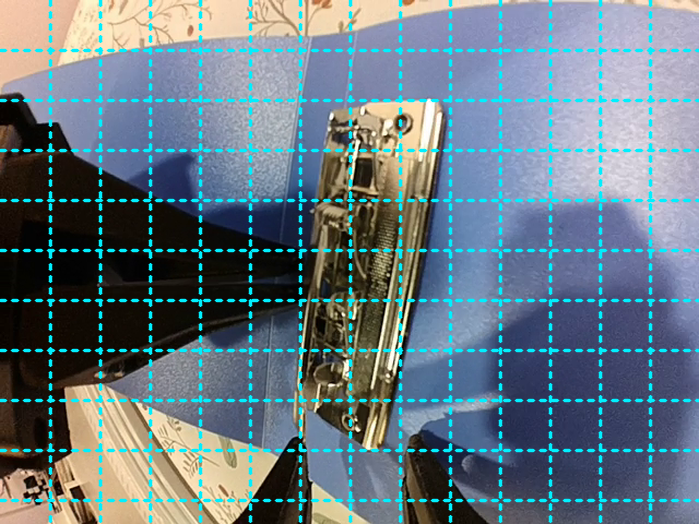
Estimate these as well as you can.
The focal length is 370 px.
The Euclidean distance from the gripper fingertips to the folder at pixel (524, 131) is 0.093m.
